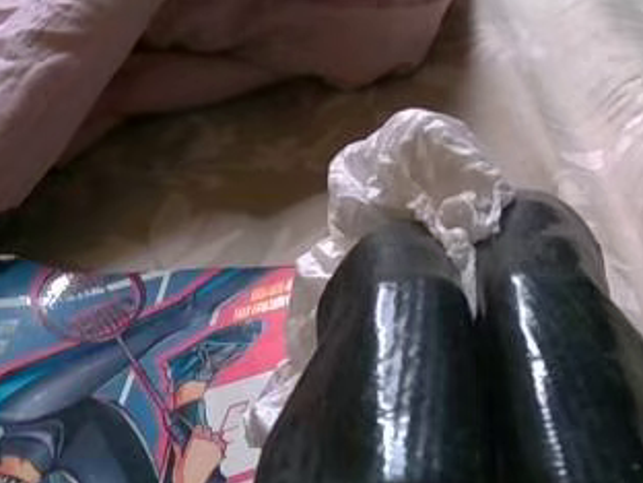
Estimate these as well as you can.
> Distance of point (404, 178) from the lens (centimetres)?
9.7 cm, roughly.
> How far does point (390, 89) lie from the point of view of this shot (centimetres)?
Looks like 47.6 cm.
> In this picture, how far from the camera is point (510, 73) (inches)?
The camera is 18.3 in from point (510, 73).
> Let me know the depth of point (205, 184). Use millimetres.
Approximately 438 mm.
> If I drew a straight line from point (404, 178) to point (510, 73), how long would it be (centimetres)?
I'd say 39.1 cm.
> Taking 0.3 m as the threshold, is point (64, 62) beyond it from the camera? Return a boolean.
true
